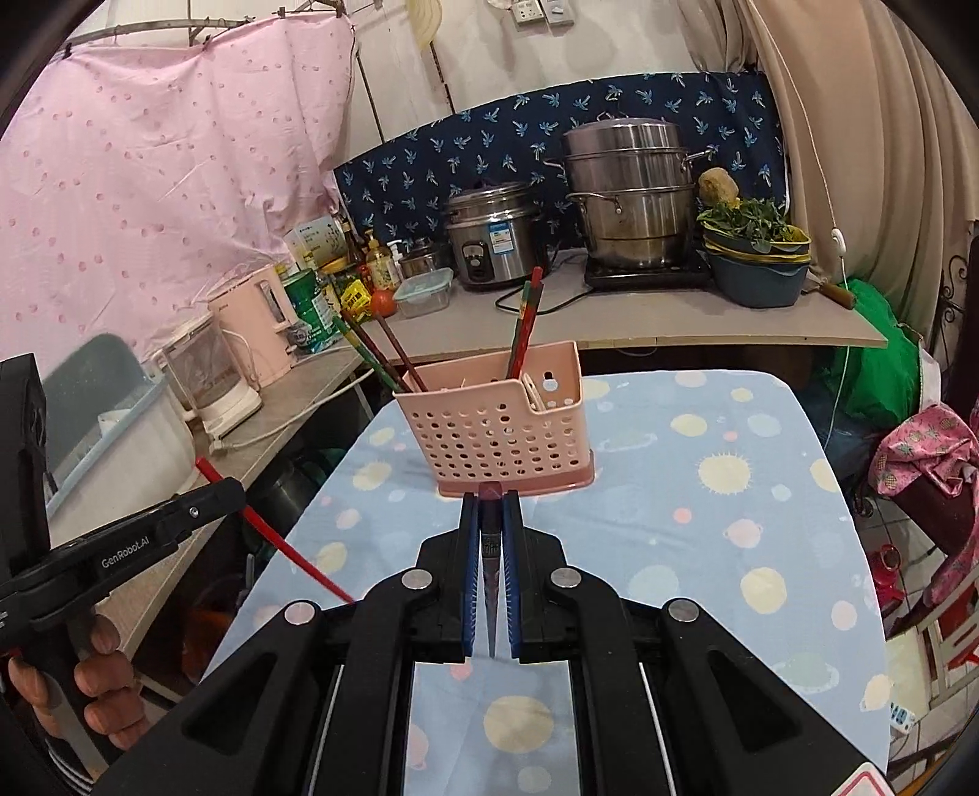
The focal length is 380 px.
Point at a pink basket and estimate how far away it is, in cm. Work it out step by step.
Position in the image: (477, 429)
Opposite edges: (417, 441), (584, 411)
Span in the image = √((584 − 417)² + (441 − 411)²) = 170 px
Actual span ≈ 17.8 cm
Depth = focal length × actual span / span in the image = 380 × 17.8 / 170 = 39.8 cm
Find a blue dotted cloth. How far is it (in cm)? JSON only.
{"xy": [715, 501], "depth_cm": 32.8}
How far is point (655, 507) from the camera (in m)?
0.35
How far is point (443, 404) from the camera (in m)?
0.36
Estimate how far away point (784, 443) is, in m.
0.35
